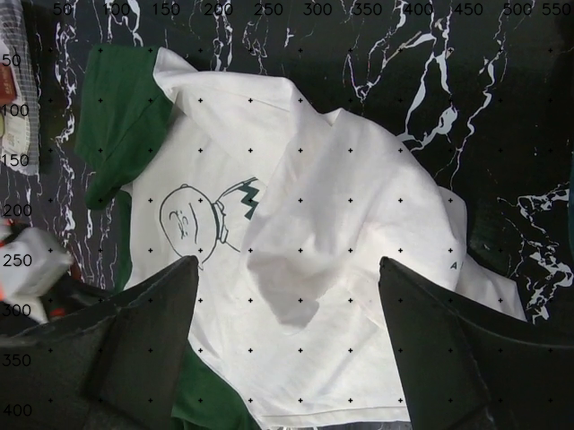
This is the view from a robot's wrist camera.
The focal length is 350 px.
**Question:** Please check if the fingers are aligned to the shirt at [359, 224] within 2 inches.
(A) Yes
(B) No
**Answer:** (B)

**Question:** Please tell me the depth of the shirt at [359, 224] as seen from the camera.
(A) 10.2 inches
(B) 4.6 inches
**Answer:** (A)

